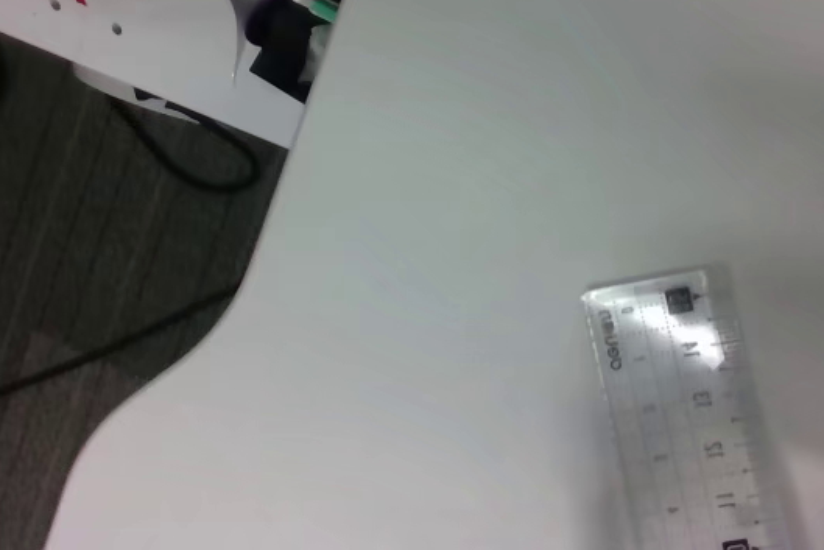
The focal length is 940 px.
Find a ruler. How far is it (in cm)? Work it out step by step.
Location: (693, 410)
Opposite edges: (617, 433), (757, 404)
Size in the image = √((757 − 617)² + (433 − 404)²) = 143 px
Real size ≈ 2.9 cm
Depth = focal length × real size ÷ size in the image = 940 × 2.9 ÷ 143 = 19.1 cm
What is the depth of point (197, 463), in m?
0.22
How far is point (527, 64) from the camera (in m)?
0.20
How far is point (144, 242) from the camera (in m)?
1.10
